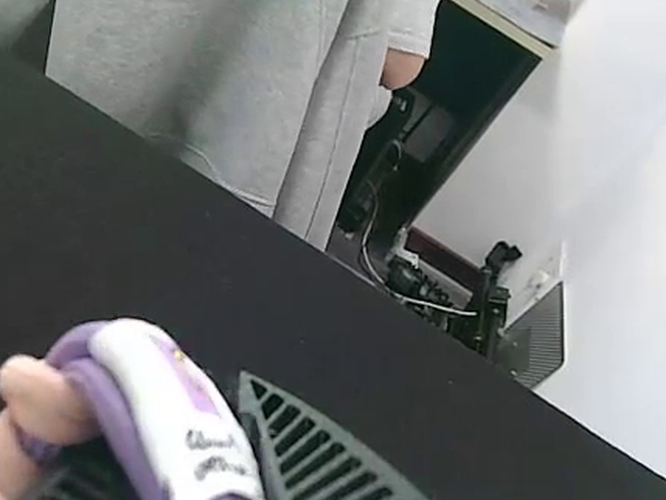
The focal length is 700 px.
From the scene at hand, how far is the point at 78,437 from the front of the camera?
0.324 feet

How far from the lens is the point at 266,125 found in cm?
73.7

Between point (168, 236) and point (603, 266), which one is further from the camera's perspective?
point (603, 266)

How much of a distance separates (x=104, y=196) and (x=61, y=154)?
0.05m

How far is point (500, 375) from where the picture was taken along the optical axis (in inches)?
23.04

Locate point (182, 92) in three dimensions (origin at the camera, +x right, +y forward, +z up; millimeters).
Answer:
(-163, 756, 171)

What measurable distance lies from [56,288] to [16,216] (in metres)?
0.07

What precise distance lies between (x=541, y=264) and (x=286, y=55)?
121.5 cm

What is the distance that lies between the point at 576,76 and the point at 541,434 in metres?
1.36

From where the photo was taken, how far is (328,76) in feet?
2.42

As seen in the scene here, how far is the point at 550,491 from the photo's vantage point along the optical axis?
518 mm

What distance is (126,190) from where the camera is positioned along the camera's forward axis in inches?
21.01

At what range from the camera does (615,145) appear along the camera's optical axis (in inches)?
66.75

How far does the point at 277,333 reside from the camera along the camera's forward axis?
0.50 meters

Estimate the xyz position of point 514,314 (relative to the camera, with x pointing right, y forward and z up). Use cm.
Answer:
(42.6, 170.4, -15.3)

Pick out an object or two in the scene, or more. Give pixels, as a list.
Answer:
- pink knotted cord [34,398]

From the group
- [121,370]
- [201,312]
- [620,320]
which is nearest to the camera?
[121,370]
